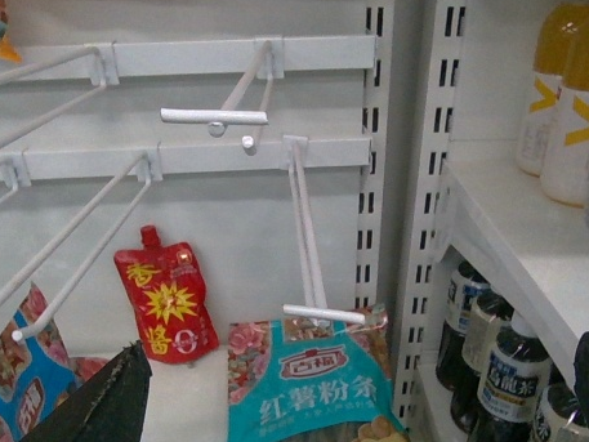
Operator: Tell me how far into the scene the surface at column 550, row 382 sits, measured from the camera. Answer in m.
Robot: 0.448 m.
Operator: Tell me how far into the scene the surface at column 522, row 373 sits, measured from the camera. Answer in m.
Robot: 0.453 m.
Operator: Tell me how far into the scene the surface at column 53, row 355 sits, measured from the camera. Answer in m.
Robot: 0.407 m.
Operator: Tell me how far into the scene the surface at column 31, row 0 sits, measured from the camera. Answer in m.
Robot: 0.466 m.
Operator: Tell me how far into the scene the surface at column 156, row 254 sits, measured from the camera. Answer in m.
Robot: 0.589 m.
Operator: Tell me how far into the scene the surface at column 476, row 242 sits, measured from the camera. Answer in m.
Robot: 0.467 m.
